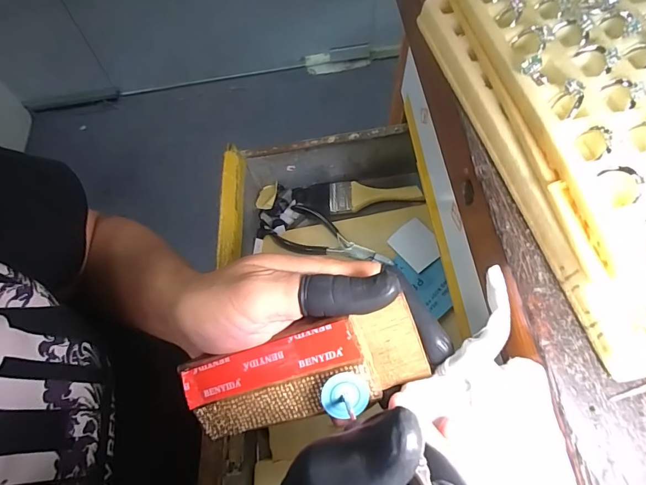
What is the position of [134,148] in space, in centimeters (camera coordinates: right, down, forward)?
(-70.1, -35.1, 147.5)

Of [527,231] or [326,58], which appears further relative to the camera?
[326,58]

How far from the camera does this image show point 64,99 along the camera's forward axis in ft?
5.001

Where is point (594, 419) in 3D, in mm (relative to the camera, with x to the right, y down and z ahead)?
(112, 73, 164)

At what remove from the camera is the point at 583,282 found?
177mm

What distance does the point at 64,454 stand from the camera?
10.44 inches

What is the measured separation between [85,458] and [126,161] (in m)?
1.389

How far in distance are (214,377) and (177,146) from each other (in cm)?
144.3

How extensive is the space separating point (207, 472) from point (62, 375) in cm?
14.2

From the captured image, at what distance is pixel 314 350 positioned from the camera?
0.642 feet

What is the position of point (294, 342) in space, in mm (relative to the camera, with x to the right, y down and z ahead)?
(-14, 50, 198)

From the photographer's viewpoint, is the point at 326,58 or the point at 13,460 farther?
the point at 326,58

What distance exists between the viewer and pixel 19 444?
23.9cm

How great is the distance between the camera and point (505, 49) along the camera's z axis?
0.218 meters

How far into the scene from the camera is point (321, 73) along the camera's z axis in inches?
63.11

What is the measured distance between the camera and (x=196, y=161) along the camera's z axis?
4.905 ft

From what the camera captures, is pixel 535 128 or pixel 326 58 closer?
pixel 535 128

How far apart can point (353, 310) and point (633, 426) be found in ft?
0.405

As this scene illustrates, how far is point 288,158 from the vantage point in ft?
1.620

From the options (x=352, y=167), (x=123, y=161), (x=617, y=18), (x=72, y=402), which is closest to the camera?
(x=617, y=18)

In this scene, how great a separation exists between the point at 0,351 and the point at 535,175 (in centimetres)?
31.3

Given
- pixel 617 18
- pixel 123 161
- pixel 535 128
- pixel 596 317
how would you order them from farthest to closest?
pixel 123 161
pixel 617 18
pixel 535 128
pixel 596 317

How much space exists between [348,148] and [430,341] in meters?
0.329
